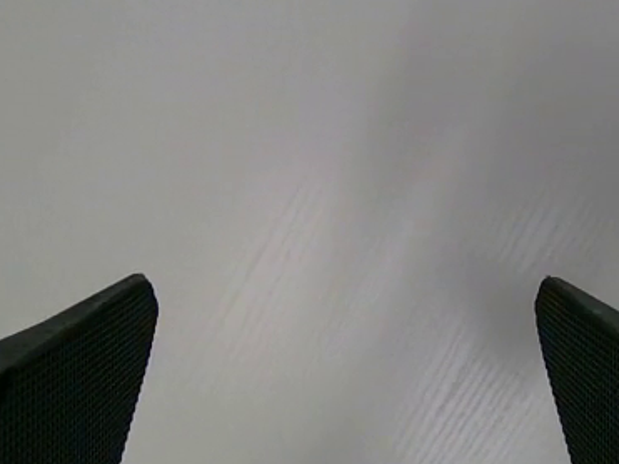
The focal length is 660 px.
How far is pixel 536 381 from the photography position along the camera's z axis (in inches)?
10.13

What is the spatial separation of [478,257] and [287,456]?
13.1cm

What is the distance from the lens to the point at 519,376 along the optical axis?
0.855 ft

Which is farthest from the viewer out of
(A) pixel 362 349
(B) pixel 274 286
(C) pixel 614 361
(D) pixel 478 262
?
(B) pixel 274 286

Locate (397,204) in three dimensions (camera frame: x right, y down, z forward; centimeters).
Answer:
(4.0, -1.2, 28.9)

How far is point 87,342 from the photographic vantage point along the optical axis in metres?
0.12

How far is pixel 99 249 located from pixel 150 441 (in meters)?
0.11

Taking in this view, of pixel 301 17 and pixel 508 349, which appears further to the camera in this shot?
pixel 301 17

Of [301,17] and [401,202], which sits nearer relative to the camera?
[401,202]

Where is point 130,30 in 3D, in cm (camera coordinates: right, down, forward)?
(-10.0, -11.4, 37.2)

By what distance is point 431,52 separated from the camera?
0.931ft

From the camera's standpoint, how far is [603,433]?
0.11 m

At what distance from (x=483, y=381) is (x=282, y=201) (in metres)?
0.12

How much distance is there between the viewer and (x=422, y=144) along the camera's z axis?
0.28 metres

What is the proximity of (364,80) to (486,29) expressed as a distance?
2.34 inches

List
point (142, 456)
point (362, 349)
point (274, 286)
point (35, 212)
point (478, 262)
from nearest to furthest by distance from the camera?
point (478, 262) < point (362, 349) < point (274, 286) < point (142, 456) < point (35, 212)

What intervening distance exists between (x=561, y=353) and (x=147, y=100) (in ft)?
0.95

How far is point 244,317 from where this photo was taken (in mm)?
326

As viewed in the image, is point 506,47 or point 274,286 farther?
point 274,286

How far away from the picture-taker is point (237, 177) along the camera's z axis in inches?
13.06

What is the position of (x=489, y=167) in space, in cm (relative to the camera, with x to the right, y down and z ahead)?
(7.6, -2.7, 26.9)

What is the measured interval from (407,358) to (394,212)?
6.4 centimetres

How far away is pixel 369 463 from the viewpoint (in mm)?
291
